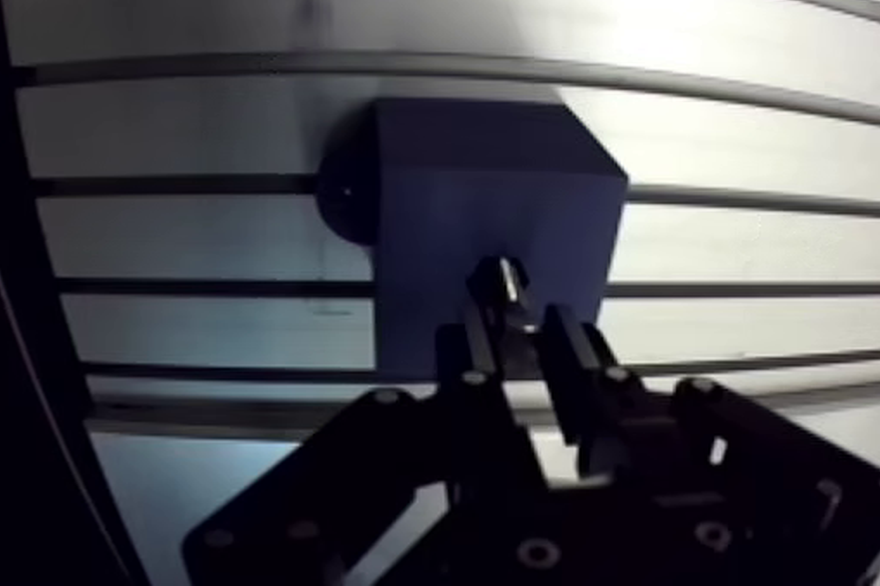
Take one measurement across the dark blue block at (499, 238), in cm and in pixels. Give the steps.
Real span ≈ 7.4 cm
Edge pixels: (377, 238), (614, 238)
Span in pixels = 614 - 377 = 237 px
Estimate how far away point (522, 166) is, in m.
0.192
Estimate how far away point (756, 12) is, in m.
0.230
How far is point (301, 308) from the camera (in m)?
0.295
